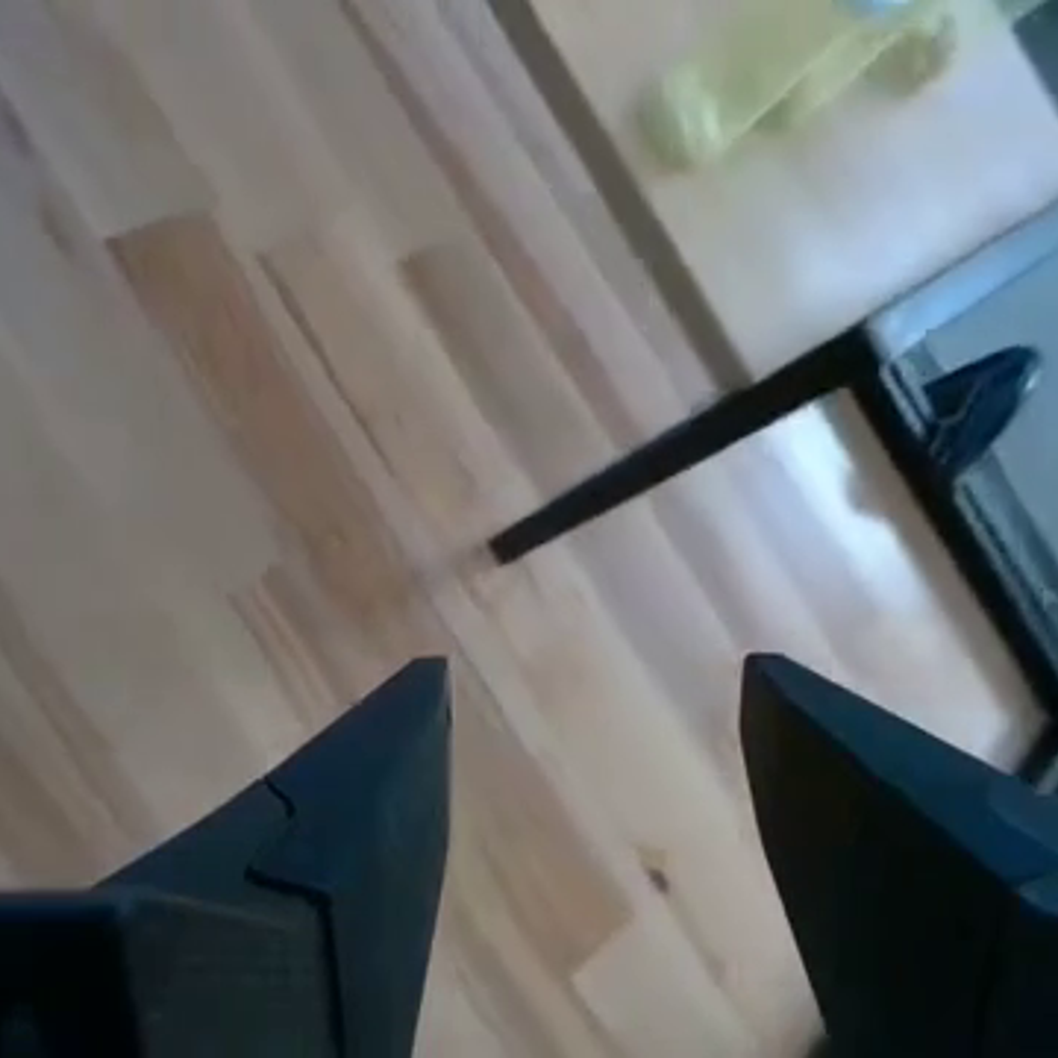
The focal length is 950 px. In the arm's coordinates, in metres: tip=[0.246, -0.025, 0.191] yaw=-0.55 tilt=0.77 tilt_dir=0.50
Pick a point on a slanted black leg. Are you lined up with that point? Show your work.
Slanted black leg: at (827, 368)
Going straight down, the gripper lands at: (263, 770)
Gap right in the image ≈ 0.076 m
Gap up in the image ≈ 0.075 m
Image right, in the arm's axes = (cos(yaw), sin(yaw)) = (cos(-0.55), sin(-0.55)) = (0.853, -0.523)
Image up, in the arm's axes = (-sin(yaw), cos(yaw)) = (0.523, 0.853)
Move = gap right · image right + gap up · image up = 0.076 · (0.853, -0.523) + 0.075 · (0.523, 0.853) = (0.104, 0.024) m
New position = tip + move = (0.246, -0.025) + (0.104, 0.024) = (0.350, -0.001) m
Length of the move = √(0.104² + 0.024²) = 0.107 m
Lined up (within 0.02 m)? 0.107 ≥ 0.02, so no
